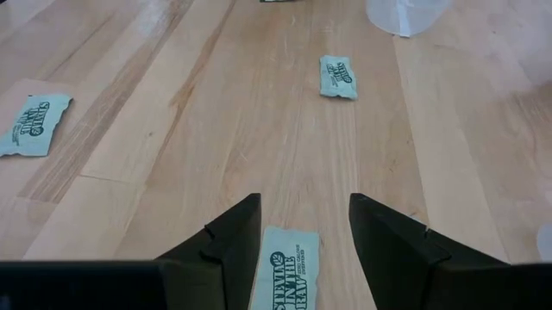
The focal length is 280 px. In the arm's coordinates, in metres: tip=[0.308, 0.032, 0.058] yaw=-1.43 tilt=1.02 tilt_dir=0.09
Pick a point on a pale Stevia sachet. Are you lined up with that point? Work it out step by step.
Pale Stevia sachet: pixel (287, 275)
Going straight down, the gripper lands at: (285, 263)
Offset right in the picture ≈ 0.001 m
Offset up in the picture ≈ -0.007 m
Picture right, in the arm's axes = (cos(yaw), sin(yaw)) = (cos(-1.43), sin(-1.43)) = (0.140, -0.990)
Picture up, in the arm's axes = (-sin(yaw), cos(yaw)) = (0.990, 0.140)
Move = offset right · picture right + offset up · picture up = 0.001 · (0.140, -0.990) + (-0.007) · (0.990, 0.140) = (-0.007, -0.002) m
New position = tip + move = (0.308, 0.032) + (-0.007, -0.002) = (0.301, 0.030) m
Distance to move = √((-0.007)² + (-0.002)²) = 0.007 m
Lined up (within 0.02 m)? 0.007 < 0.02, so yes
